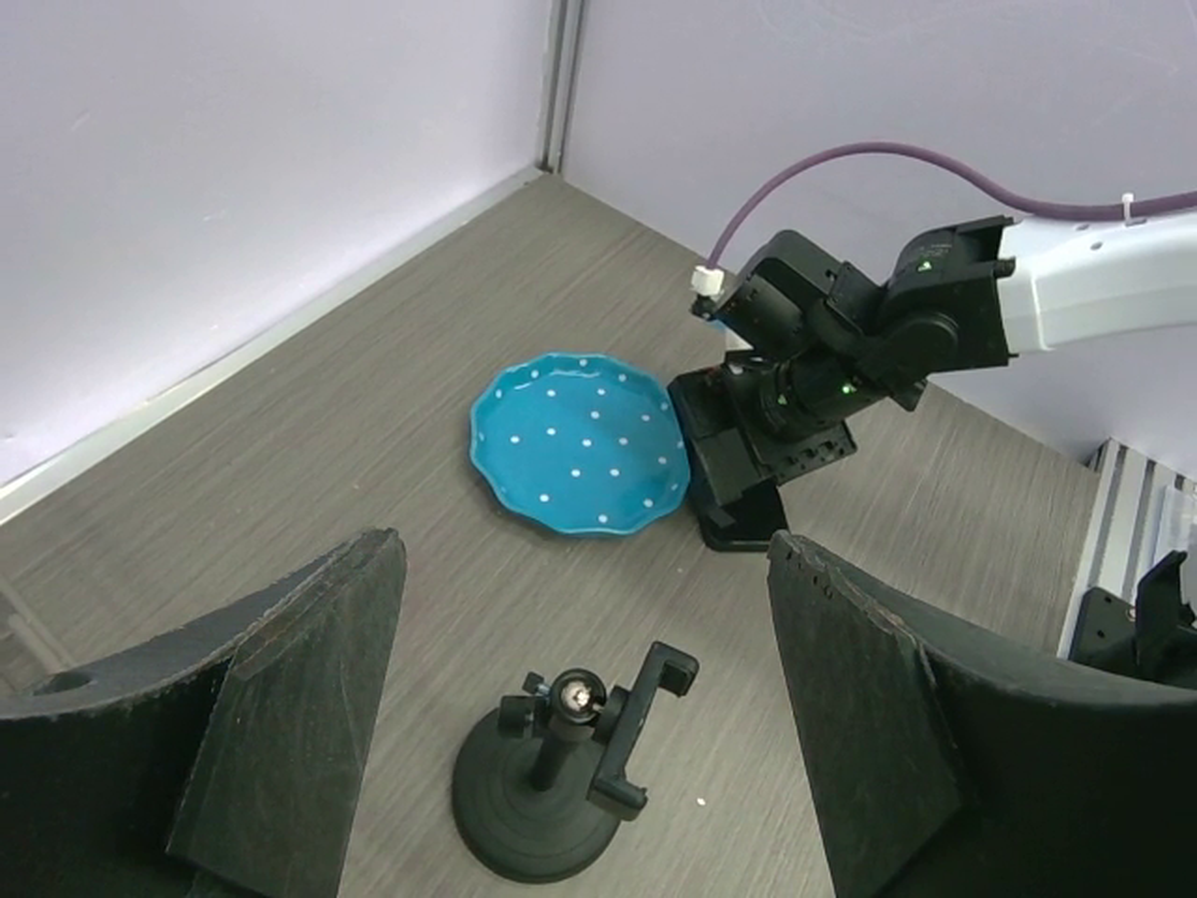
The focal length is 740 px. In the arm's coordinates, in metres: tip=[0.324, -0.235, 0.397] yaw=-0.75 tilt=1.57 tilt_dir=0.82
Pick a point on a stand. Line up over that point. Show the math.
Stand: pixel (543, 796)
Spot straight below the gripper: (507, 876)
Error right in the image ≈ 0.019 m
Error up in the image ≈ 0.043 m
Image right, in the arm's axes = (cos(yaw), sin(yaw)) = (cos(-0.75), sin(-0.75)) = (0.732, -0.682)
Image up, in the arm's axes = (-sin(yaw), cos(yaw)) = (0.682, 0.732)
Move = error right · image right + error up · image up = 0.019 · (0.732, -0.682) + 0.043 · (0.682, 0.732) = (0.043, 0.019) m
New position = tip + move = (0.324, -0.235) + (0.043, 0.019) = (0.367, -0.216) m
Length of the move = √(0.043² + 0.019²) = 0.047 m
Lined up before moving (within 0.02 m)? 0.047 ≥ 0.02, so no
